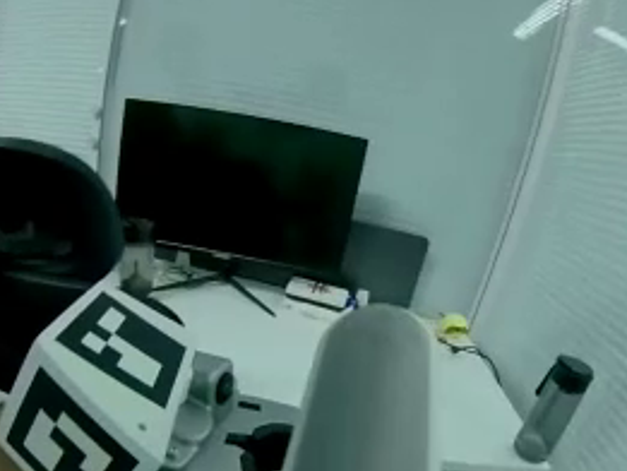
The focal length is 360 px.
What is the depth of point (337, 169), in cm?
83.1
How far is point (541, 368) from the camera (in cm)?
78.1
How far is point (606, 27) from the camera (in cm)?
68.1
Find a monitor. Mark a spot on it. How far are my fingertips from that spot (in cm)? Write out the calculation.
Where the fingertips would meet: pixel (325, 451), depth ≈ 10.7 cm
Monitor: pixel (219, 181), depth ≈ 80.7 cm
Forward = object depth - fingertip depth = 80.7 - 10.7 = 70.0 cm
Right of the fingertips ≈ -29.1 cm
Down from the fingertips ≈ -28.4 cm
Total distance = √(forward² + right² + down²) = √(70.0² + (-29.1)² + (-28.4)²) = 81.0 cm
